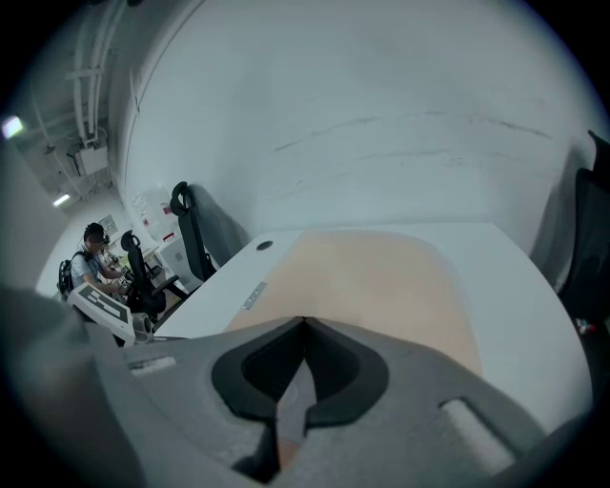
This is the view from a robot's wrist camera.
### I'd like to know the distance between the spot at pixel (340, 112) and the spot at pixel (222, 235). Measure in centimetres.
87.1 centimeters

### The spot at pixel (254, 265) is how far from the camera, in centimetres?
43.5 centimeters

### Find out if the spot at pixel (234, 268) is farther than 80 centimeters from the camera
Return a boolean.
false

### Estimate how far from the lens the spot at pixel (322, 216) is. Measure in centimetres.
51.4 centimeters

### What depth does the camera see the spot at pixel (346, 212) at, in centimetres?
46.9 centimeters

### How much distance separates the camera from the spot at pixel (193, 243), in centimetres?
66.6 centimeters

